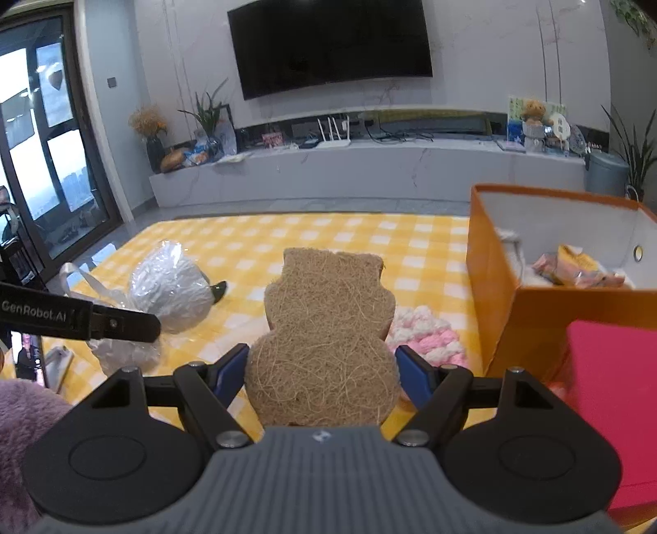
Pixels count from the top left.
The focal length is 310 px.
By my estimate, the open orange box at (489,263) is 25.9 centimetres from the camera.
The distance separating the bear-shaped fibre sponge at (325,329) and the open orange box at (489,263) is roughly 20.3 centimetres.
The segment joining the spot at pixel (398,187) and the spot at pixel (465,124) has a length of 58.1 centimetres.
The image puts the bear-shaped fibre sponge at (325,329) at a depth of 13.2 centimetres.
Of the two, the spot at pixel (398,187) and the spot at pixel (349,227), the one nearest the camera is the spot at pixel (349,227).
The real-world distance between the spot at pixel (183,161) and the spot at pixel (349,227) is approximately 207.1 centimetres.
